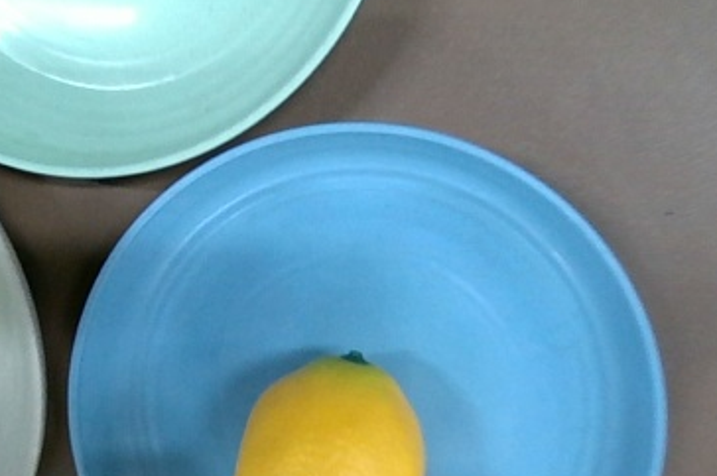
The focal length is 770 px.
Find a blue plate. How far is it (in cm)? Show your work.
Pixel: (400, 246)
Edges: (71, 411), (664, 411)
Size in pixels = 664 - 71 = 593 px
True size ~ 19.4 cm
Depth = focal length * true size / size in pixels = 770 * 19.4 / 593 = 25.2 cm
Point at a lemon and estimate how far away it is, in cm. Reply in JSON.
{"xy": [331, 459], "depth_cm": 21.7}
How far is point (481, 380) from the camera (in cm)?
26.0
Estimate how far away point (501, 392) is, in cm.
26.0
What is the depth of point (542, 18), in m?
0.244
